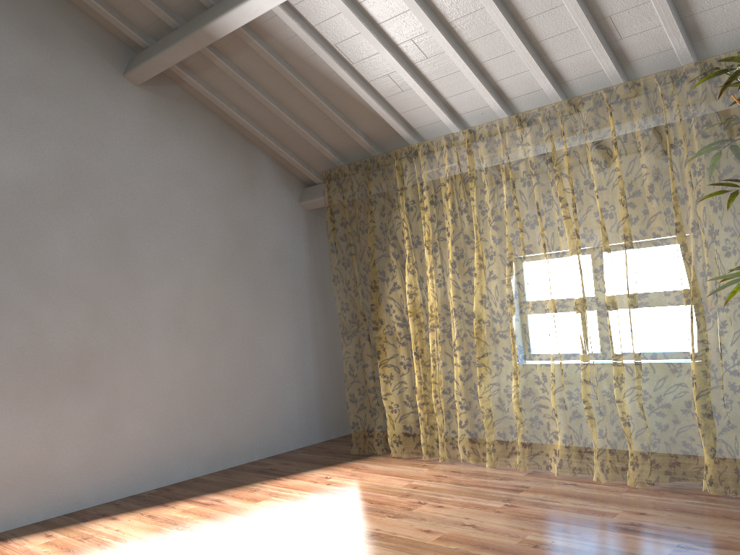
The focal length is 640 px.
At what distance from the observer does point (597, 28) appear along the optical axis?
393 cm

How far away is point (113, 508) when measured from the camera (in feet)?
14.7

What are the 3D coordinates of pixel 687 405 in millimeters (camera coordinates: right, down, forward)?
(5303, 2142, 10700)

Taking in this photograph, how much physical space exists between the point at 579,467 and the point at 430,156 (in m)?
7.35

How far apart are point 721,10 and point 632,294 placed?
15.0 m

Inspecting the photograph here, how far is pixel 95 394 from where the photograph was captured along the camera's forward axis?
4.68 metres

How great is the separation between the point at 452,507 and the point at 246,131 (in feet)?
12.4

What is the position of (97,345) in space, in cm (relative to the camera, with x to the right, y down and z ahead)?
(-201, 50, 472)

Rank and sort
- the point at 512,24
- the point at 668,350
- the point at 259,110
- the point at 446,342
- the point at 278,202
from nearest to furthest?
the point at 512,24
the point at 259,110
the point at 278,202
the point at 668,350
the point at 446,342

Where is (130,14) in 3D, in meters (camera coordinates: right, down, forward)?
(-1.80, -1.98, 4.81)

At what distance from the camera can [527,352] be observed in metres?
13.2

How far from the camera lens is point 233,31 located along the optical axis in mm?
4718

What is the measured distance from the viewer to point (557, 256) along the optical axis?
1294cm

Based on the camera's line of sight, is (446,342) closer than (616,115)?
No

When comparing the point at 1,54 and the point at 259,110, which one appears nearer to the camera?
the point at 1,54

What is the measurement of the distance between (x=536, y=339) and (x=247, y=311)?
8365 millimetres

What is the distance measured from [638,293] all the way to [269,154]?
319 inches

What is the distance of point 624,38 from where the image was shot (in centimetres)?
399

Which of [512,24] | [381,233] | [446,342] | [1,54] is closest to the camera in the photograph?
[512,24]

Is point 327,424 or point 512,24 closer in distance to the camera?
point 512,24

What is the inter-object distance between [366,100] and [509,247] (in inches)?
639

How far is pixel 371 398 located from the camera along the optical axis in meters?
16.1

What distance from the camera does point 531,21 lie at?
4026 millimetres
